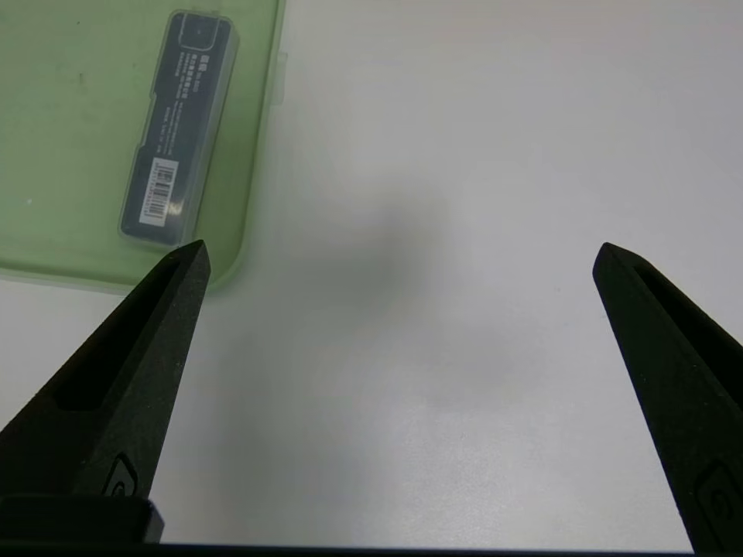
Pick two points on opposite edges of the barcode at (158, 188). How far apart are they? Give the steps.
True size: about 3.4 cm
Edges: (151, 224), (165, 159)
Size in pixels = sqrt((165 - 151)^2 + (224 - 159)^2) = 66 px
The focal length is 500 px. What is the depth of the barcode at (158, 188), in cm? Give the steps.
Distance = focal length * true size / size in pixels = 500 * 3.4 / 66 = 25.8 cm
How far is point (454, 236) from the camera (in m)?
0.267
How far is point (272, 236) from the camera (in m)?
0.268
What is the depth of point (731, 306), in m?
0.262
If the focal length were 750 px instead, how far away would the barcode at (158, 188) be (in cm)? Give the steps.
Distance = focal length * true size / size in pixels = 750 * 3.4 / 66 = 38.6 cm
